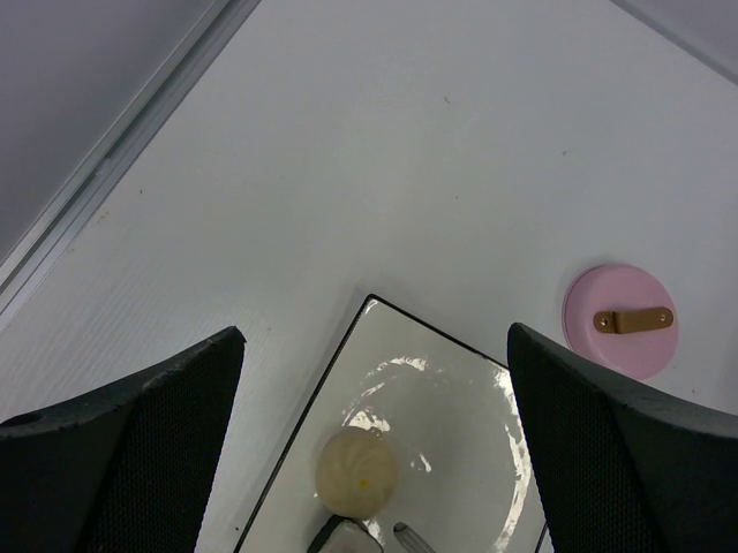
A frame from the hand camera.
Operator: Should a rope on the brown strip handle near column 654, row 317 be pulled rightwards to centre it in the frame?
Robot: no
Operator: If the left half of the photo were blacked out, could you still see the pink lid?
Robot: yes
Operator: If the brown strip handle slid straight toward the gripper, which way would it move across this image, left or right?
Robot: left
